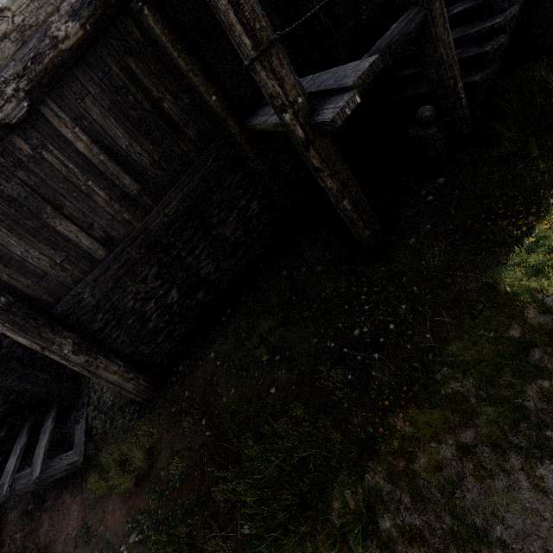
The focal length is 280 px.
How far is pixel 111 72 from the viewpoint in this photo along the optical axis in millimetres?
4188

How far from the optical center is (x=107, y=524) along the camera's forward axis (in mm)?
4879

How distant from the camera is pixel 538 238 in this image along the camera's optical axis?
3184mm

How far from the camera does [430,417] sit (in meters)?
2.68

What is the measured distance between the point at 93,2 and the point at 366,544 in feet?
23.4

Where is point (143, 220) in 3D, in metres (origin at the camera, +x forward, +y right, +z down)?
(4.97, -2.40, -1.00)

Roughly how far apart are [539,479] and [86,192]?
21.0 ft

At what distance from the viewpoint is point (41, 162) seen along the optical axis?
418 cm

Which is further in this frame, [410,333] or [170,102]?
[170,102]

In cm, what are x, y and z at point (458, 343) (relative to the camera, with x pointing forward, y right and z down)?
(307, 202, 74)

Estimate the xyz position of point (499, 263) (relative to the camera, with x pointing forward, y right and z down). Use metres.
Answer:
(3.30, 2.67, -0.15)

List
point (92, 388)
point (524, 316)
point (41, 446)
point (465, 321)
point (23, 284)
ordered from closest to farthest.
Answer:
point (524, 316)
point (465, 321)
point (23, 284)
point (41, 446)
point (92, 388)

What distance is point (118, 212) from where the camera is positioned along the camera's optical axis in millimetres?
4789

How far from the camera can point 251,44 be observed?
294 cm

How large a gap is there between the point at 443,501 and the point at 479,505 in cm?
26

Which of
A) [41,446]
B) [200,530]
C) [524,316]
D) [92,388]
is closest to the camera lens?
[524,316]

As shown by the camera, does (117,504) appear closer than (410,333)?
No

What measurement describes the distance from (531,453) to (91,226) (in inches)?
244

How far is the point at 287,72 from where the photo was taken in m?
3.11

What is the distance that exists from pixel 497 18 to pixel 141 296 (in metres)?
7.42

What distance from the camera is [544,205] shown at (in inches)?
130

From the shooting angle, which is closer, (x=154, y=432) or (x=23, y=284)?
(x=23, y=284)

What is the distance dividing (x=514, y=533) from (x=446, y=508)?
0.44 meters
